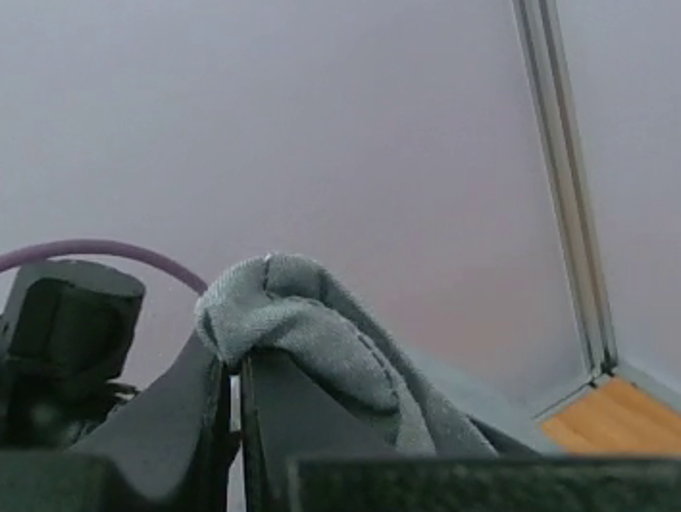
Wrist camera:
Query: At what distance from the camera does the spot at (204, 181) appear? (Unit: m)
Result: 0.725
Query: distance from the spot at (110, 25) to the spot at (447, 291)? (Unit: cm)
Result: 49.5
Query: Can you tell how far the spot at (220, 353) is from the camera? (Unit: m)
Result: 0.116
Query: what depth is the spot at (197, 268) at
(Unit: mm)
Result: 749
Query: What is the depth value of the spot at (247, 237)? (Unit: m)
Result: 0.767
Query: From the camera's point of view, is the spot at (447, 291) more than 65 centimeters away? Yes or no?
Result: Yes
